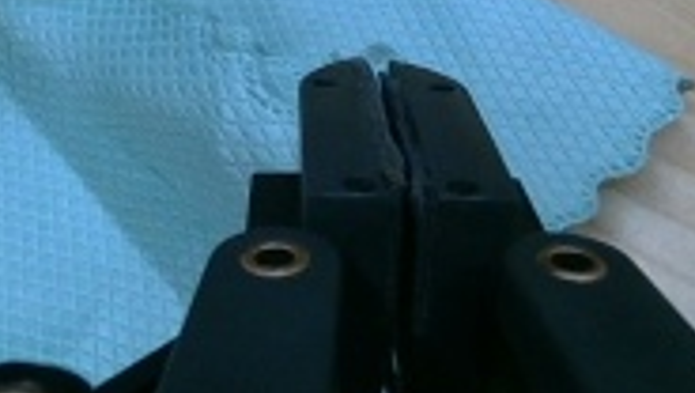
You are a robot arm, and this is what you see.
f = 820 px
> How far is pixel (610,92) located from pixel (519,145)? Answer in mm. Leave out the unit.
21
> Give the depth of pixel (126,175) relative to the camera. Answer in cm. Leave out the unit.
14.3
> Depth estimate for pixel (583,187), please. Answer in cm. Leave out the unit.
14.0
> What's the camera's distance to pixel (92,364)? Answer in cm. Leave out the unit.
12.8
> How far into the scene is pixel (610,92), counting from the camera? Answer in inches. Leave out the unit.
5.9
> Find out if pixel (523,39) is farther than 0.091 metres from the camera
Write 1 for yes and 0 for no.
1
